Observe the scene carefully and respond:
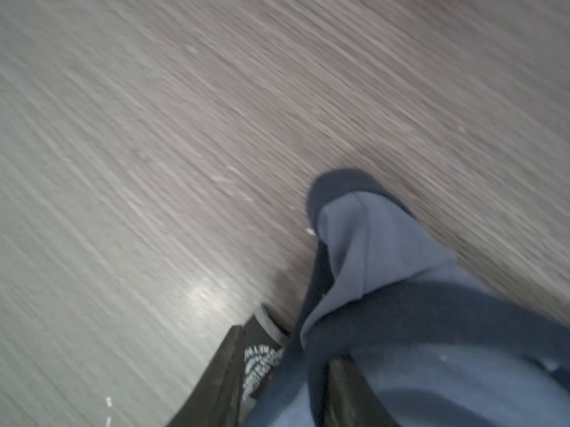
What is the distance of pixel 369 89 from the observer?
0.110 metres

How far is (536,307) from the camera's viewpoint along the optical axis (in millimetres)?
107

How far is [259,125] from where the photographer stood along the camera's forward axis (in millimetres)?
115

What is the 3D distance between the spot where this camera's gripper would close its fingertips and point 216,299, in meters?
0.038

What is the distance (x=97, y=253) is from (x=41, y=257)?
3.6 cm

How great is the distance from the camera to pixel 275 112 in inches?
4.49

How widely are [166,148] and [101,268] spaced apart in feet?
0.231

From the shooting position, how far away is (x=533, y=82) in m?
0.105

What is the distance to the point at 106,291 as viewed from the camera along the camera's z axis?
124 millimetres

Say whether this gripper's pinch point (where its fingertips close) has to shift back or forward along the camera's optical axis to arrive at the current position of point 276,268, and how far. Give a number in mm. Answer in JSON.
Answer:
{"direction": "forward", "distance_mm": 20}

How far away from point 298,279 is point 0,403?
0.609ft

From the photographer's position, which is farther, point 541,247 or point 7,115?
point 7,115

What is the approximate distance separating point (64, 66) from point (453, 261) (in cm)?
21.7

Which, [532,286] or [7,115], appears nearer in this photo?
[532,286]

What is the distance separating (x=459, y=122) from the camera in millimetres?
107

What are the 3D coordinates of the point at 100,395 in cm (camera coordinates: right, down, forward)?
(-10.0, 9.2, 12.6)

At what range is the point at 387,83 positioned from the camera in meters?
0.109

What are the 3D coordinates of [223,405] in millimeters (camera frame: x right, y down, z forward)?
(-17, 49, 65)

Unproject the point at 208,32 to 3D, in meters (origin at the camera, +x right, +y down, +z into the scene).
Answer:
(-0.039, -0.085, 0.116)

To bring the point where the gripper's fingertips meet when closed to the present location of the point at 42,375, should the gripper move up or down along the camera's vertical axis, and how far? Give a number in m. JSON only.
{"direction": "down", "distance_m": 0.037}

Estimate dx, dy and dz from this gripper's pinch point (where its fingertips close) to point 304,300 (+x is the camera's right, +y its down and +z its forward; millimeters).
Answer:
(14, -10, 18)

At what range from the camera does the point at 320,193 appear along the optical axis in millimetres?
112

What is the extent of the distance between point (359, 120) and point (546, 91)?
7.6cm

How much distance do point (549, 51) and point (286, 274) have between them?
5.63 inches
